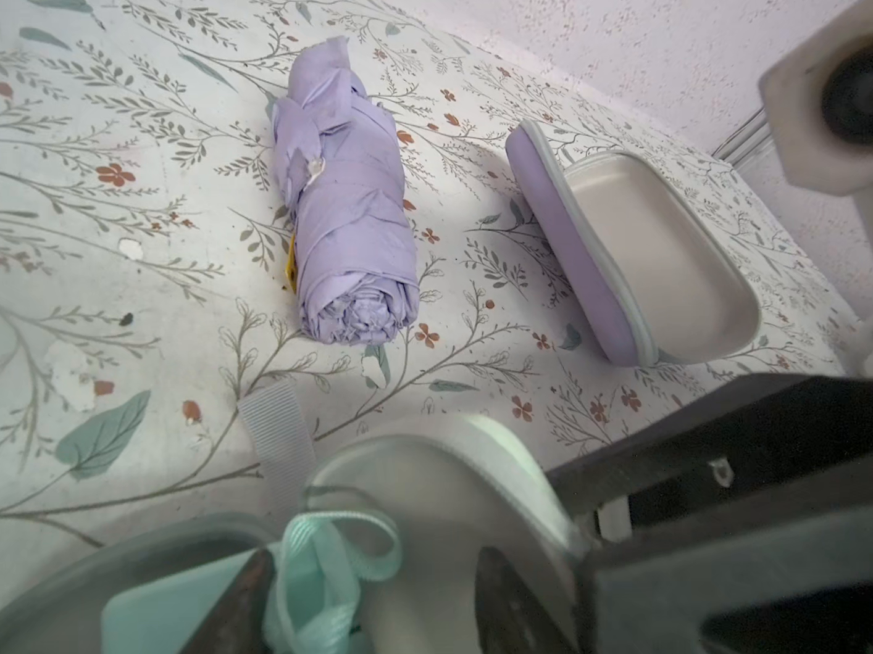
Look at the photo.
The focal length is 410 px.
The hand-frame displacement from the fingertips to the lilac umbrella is 2.1cm to the left, 6.8cm up and 13.0cm forward.
